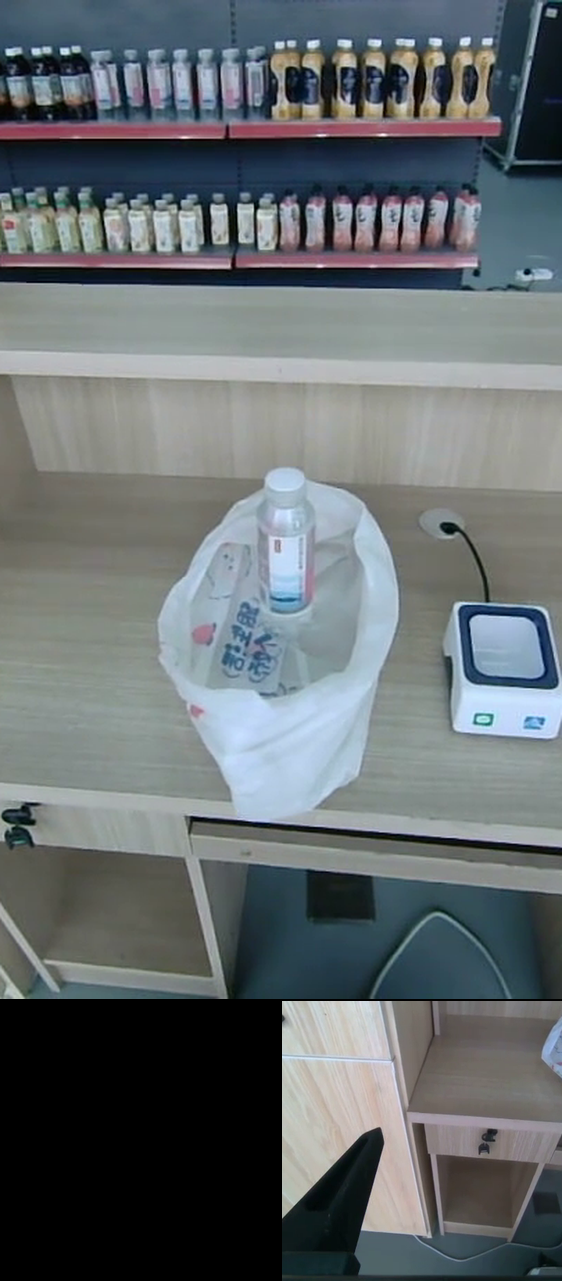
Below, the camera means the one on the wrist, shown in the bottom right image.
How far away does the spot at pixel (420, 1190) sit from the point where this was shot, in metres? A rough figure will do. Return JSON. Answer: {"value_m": 0.74}
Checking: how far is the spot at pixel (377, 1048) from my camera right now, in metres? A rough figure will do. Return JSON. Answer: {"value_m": 0.43}
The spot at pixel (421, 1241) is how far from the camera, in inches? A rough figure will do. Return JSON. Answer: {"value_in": 40}
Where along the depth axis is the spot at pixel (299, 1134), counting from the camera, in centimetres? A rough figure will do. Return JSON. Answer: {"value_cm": 63}
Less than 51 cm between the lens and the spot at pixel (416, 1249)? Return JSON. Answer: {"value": false}
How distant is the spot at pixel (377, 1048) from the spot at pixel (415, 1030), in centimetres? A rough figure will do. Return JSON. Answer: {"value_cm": 14}
